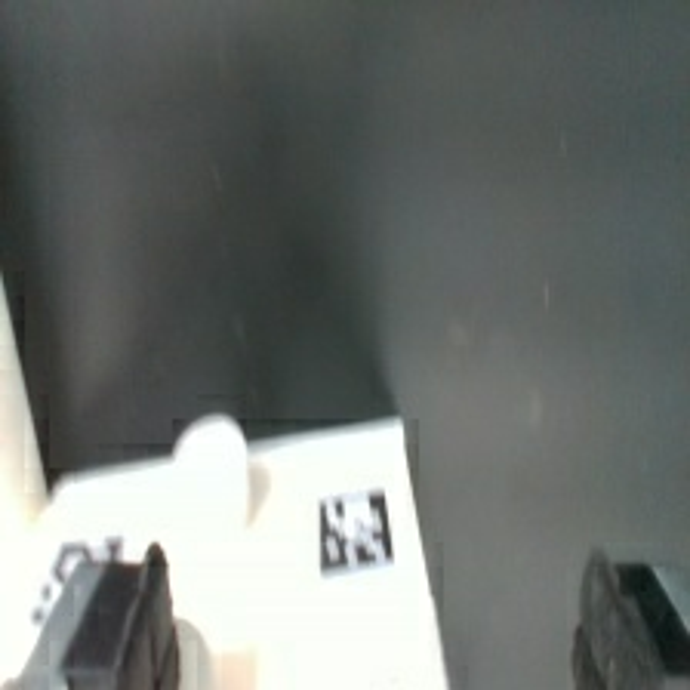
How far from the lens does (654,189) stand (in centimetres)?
15.2

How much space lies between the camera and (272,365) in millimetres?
157

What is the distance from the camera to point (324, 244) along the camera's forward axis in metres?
0.148

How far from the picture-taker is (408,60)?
0.449ft

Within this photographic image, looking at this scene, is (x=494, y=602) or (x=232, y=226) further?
(x=494, y=602)

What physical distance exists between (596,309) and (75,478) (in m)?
0.174

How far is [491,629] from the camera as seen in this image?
190mm

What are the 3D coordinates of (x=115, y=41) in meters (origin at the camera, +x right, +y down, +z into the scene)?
(-0.063, -0.045, 0.130)

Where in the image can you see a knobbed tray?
(214, 469)

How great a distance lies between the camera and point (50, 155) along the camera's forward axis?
136 mm

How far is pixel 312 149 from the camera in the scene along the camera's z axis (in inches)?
5.55

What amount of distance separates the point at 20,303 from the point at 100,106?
1.73 inches

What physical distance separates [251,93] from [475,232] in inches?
2.80

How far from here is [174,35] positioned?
0.131 metres

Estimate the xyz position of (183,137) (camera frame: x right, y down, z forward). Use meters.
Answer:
(-0.047, -0.032, 0.138)

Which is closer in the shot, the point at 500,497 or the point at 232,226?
the point at 232,226

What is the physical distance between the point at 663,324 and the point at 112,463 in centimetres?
18.5

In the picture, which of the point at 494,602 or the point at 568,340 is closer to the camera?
the point at 568,340
